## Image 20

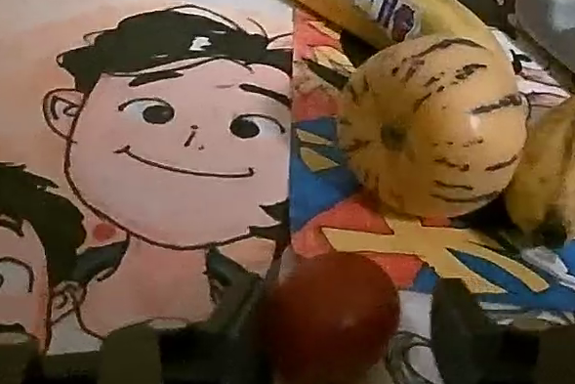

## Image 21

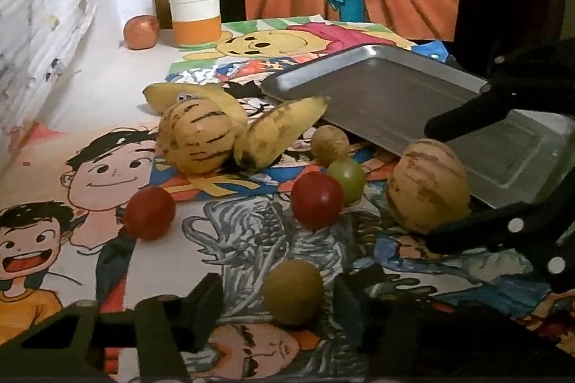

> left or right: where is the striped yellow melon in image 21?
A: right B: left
B
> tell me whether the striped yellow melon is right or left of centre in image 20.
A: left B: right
B
